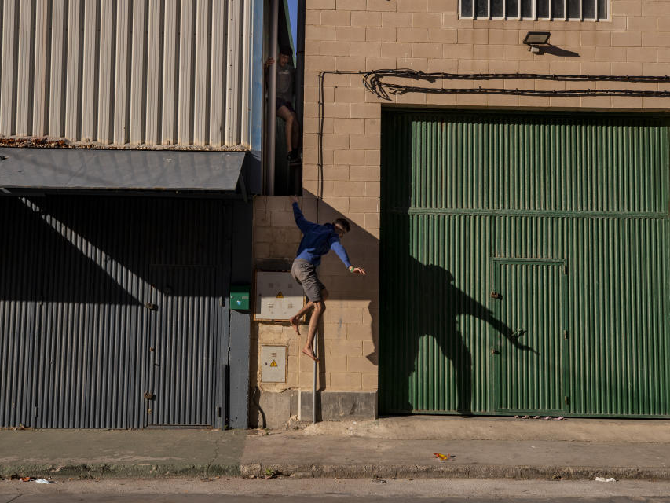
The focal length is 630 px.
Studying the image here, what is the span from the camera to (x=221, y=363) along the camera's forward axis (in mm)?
8486

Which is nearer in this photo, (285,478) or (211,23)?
(285,478)

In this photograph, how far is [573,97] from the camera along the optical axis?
8.91 m

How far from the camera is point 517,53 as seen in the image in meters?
8.96

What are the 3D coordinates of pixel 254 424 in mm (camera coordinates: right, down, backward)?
(-1091, 2336, -8550)

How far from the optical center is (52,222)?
28.1 feet

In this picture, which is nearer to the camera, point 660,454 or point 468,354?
point 660,454

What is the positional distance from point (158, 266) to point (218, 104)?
2348mm

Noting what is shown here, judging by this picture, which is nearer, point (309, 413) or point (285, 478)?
point (285, 478)

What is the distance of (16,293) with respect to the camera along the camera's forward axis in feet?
28.0

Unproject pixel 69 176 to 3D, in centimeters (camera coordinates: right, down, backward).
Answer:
(-314, -89, -749)

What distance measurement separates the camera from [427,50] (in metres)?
8.94

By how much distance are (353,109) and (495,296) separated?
3.29m

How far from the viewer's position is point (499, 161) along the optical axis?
29.7 feet

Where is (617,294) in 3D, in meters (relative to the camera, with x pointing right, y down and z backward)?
(3.98, 0.60, -8.96)

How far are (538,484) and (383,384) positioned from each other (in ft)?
9.04

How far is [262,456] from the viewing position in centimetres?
716

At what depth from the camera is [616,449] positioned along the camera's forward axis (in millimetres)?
7538

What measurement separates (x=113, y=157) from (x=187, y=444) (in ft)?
12.2

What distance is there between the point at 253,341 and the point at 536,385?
13.1 feet

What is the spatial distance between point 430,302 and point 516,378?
1.59 m
